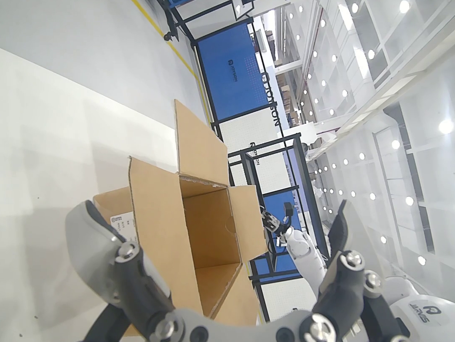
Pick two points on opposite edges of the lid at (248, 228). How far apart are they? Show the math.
Actual span: about 22.2 cm
Edges: (240, 186), (255, 257)
Span in the image = sqrt((255 - 240)^2 + (257 - 186)^2) = 73 px
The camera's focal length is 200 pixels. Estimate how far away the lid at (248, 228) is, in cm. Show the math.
Distance = focal length * actual span / span in the image = 200 * 22.2 / 73 = 60.8 cm
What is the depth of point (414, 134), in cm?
401.1
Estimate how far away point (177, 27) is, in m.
2.771
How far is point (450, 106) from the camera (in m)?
3.284
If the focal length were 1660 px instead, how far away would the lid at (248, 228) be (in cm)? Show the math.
Distance = focal length * actual span / span in the image = 1660 * 22.2 / 73 = 504.8 cm
